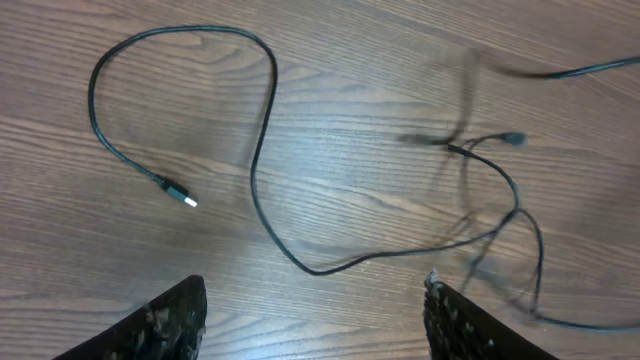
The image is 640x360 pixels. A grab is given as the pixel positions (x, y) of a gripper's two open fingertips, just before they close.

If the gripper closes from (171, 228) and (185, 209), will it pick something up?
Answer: No

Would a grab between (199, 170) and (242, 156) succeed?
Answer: No

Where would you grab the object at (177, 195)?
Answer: [[166, 201], [183, 176]]

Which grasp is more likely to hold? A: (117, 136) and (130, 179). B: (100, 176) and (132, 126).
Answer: B

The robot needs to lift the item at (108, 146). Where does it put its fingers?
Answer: [[115, 169], [136, 148]]

